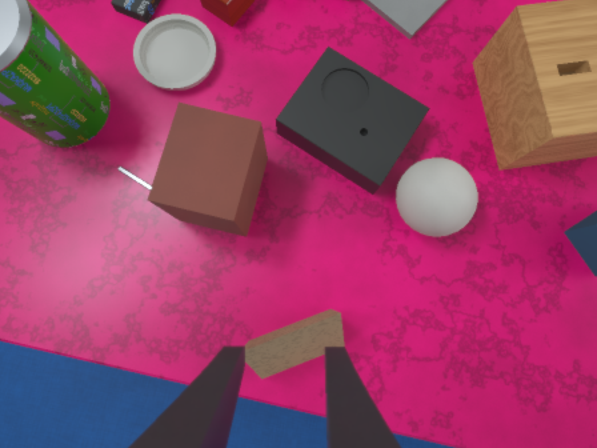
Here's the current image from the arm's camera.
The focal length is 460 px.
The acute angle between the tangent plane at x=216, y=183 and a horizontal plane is 0 deg.
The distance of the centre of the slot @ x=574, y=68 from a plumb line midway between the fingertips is 25 cm.
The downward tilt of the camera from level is 82 deg.
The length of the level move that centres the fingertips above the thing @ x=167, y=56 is 23 cm.
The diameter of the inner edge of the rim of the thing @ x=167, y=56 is 6 cm.
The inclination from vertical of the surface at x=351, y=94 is 90 deg.
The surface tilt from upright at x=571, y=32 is 90 deg.
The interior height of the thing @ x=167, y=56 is 1 cm.
